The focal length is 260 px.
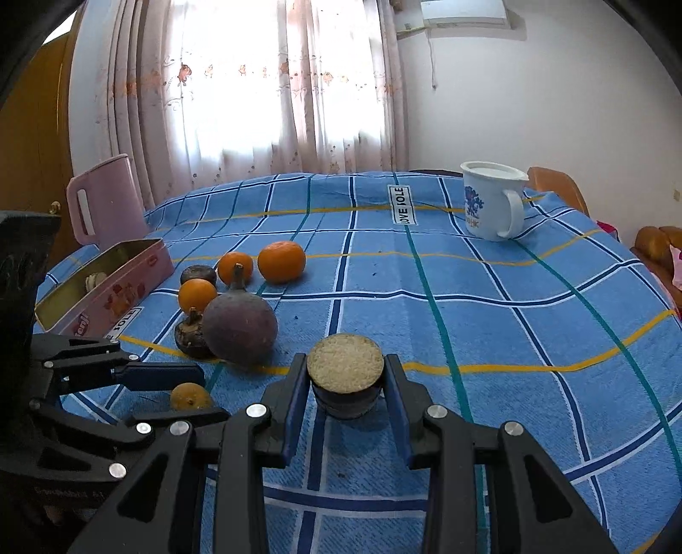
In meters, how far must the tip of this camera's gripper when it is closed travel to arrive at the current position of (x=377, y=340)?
0.045

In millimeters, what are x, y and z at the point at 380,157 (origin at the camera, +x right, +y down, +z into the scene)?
(308, -1145, 1984)

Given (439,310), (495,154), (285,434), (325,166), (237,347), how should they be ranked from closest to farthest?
(285,434)
(237,347)
(439,310)
(325,166)
(495,154)

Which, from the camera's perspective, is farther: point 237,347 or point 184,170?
point 184,170

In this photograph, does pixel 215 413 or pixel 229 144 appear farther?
pixel 229 144

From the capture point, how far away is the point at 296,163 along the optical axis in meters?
1.380

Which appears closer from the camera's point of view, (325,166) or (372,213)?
(372,213)

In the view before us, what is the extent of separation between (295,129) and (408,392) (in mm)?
1572

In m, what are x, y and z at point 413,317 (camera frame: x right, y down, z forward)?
(0.050, 0.017, 0.183)

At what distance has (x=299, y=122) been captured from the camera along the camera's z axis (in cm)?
129.2

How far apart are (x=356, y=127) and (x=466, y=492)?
7.127 ft

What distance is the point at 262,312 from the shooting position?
151 millimetres

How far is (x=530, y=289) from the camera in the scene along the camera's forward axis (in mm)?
209

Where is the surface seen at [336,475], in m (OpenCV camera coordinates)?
(-0.003, 0.083, 0.099)

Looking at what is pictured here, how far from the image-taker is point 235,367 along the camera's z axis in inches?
6.28

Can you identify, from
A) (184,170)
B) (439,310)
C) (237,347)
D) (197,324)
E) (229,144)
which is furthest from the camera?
(229,144)

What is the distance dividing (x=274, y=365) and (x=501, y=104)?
8.410 feet

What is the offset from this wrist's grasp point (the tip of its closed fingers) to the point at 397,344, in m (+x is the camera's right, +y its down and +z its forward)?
(0.033, -0.004, 0.033)

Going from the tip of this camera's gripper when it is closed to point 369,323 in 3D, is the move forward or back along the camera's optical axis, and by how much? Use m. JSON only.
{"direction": "forward", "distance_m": 0.054}

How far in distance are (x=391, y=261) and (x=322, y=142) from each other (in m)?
1.597

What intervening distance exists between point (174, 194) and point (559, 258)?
132.2cm

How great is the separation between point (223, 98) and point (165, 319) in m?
1.307

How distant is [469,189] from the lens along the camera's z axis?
30.0 cm

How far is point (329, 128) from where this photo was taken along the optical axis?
1516mm

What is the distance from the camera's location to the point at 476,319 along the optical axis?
17.8 cm

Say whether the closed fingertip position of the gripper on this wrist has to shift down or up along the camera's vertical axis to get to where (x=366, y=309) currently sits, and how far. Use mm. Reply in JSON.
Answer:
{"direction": "up", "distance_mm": 25}

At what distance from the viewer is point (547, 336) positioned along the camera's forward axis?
0.514 ft
